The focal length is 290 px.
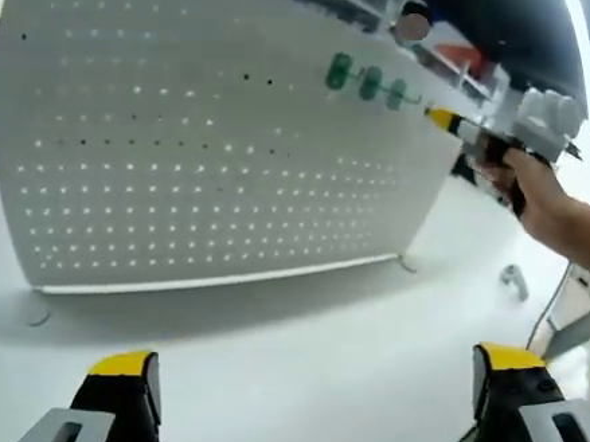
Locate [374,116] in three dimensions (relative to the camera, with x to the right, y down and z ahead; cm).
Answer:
(10.4, -13.9, 35.1)

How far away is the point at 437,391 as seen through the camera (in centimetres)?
32.1

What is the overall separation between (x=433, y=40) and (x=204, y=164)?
13.128 ft

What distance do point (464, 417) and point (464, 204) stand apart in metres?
1.15

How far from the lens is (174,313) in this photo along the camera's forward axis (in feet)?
1.09

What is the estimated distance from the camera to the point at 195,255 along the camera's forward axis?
356mm

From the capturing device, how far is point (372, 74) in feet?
1.02

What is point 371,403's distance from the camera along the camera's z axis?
0.965ft

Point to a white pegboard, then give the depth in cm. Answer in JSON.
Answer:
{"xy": [202, 145], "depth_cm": 27.7}

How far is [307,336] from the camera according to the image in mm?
367

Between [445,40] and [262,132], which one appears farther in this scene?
[445,40]

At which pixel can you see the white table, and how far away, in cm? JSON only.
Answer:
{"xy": [282, 387], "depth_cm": 29.1}

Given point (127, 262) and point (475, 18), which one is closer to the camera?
point (127, 262)

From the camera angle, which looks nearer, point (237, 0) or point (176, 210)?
point (237, 0)

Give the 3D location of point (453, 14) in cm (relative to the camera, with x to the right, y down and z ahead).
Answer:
(203.0, -273.1, 257.8)

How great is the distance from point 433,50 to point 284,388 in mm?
3895

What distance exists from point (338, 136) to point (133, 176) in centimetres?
24.5

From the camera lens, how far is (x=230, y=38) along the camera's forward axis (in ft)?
0.73

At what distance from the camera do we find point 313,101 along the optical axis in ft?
0.99
